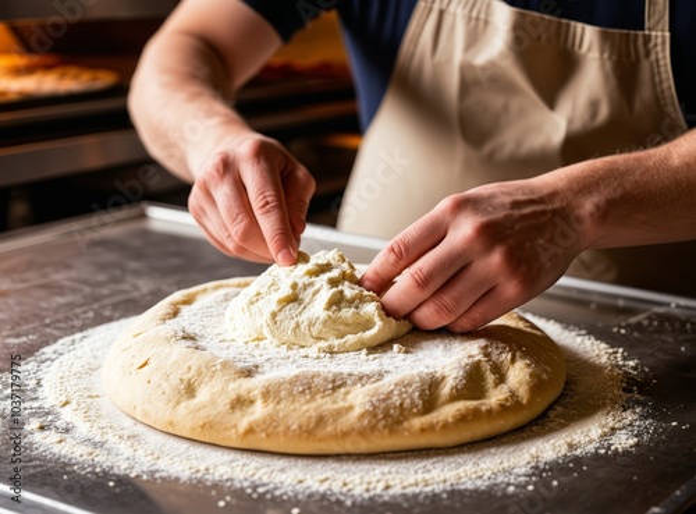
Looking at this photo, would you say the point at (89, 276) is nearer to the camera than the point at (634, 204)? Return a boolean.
False
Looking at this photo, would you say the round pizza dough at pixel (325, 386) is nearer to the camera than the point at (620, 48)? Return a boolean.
True
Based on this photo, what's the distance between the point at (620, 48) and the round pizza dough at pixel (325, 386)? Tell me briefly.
538 mm or so.
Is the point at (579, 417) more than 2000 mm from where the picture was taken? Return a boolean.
False
